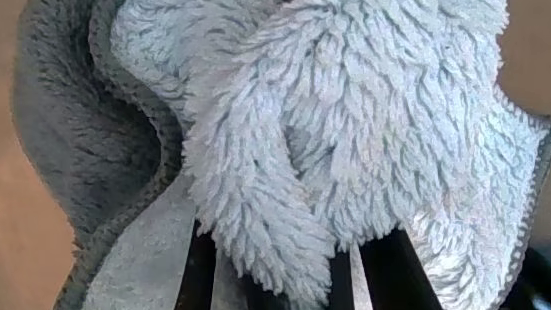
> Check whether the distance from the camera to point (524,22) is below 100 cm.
yes
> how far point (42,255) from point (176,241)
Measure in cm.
That's roughly 44.0 cm.
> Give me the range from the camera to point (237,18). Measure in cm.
12.6 cm, roughly.
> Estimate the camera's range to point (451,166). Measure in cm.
The camera is 10.8 cm from point (451,166).
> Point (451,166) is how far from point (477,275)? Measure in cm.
Around 3.1 cm, point to point.
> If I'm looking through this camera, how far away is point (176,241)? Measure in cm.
11.7 cm from the camera.
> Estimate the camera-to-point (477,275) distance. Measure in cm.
That's 12.7 cm.
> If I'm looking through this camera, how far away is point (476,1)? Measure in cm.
I'd say 10.3 cm.
